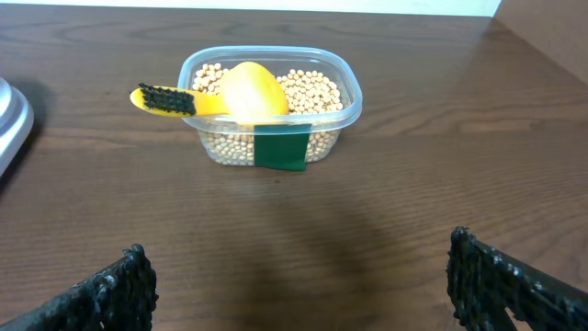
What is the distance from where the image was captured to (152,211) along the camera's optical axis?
9.80 inches

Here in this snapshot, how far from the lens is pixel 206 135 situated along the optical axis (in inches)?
10.01

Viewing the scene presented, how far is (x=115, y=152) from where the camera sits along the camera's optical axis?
0.950 ft

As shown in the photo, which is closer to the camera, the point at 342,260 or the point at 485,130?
the point at 342,260

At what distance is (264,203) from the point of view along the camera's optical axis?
0.264 m

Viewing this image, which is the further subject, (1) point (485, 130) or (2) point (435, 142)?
(1) point (485, 130)

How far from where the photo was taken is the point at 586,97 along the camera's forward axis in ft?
1.441

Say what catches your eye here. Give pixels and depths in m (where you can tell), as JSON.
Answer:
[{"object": "green label", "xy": [280, 149], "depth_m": 0.264}, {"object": "clear tub", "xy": [323, 120]}, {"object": "yellow scoop", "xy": [249, 92], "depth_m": 0.237}]

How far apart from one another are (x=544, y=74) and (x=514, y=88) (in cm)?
9.5

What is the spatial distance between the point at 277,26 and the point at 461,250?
19.67 inches

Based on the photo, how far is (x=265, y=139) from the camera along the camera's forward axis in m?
0.251

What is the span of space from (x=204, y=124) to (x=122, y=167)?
4.33 inches

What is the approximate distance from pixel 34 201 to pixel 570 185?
514 millimetres

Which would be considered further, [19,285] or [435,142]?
[435,142]

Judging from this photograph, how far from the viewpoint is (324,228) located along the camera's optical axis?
0.253m

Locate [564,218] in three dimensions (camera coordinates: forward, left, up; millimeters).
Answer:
(282, -262, -52)

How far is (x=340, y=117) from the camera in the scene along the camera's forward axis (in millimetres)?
239

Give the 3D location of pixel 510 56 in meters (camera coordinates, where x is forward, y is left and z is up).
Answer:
(0.510, -0.379, 0.186)
